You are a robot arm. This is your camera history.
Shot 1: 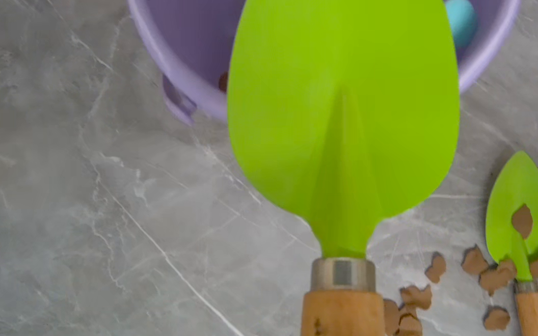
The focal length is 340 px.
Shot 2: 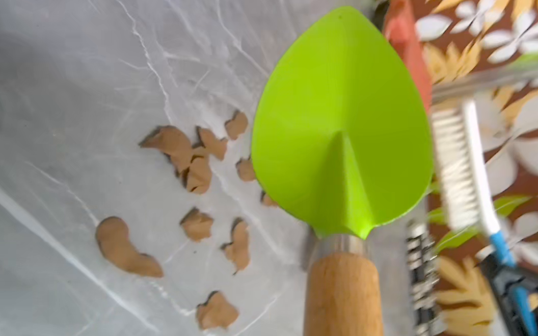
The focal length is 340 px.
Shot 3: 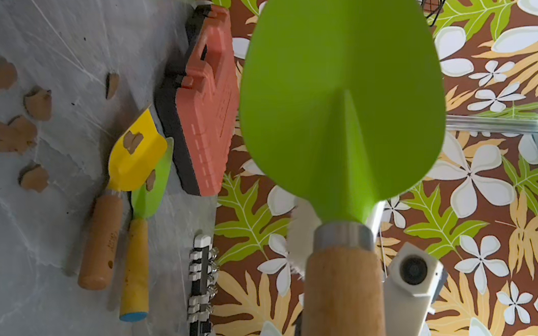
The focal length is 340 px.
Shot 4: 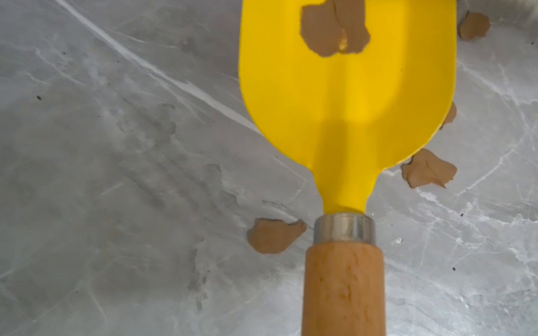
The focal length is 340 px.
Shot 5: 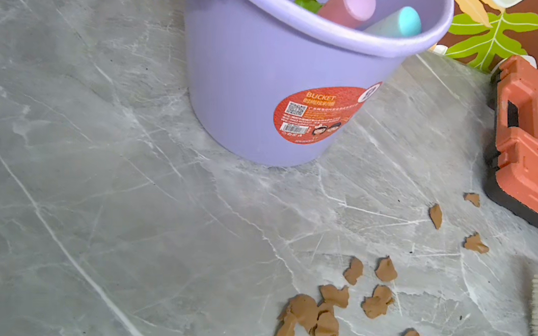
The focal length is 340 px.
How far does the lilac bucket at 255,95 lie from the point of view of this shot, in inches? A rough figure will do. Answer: 10in
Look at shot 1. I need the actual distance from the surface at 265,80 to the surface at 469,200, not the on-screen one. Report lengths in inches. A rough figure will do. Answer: 11in
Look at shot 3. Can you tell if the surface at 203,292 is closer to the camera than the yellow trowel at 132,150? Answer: No
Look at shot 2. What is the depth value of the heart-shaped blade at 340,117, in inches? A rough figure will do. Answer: 5in
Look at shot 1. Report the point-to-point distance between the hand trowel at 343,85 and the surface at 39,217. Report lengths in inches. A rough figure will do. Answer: 15in
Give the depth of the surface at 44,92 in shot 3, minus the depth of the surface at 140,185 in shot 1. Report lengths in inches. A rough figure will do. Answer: -3in
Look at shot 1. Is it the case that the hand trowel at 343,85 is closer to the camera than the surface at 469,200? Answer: Yes
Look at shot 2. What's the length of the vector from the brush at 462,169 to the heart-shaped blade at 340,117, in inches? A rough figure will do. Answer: 5in
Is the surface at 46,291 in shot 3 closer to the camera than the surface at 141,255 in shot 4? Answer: No
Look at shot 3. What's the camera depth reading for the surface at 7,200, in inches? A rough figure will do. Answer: 10in
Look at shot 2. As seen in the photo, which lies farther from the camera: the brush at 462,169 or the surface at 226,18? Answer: The surface at 226,18
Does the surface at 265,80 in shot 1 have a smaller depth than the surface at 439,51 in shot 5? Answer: Yes
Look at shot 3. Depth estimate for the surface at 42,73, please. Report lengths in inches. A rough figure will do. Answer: 11in
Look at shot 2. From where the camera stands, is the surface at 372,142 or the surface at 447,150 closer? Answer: The surface at 372,142
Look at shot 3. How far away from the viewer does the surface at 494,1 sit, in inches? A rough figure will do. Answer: 23in
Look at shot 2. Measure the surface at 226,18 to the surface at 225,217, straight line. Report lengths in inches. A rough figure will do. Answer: 6in
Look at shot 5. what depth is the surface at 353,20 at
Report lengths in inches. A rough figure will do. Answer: 9in
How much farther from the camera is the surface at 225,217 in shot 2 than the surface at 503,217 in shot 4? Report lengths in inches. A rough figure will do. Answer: 3in
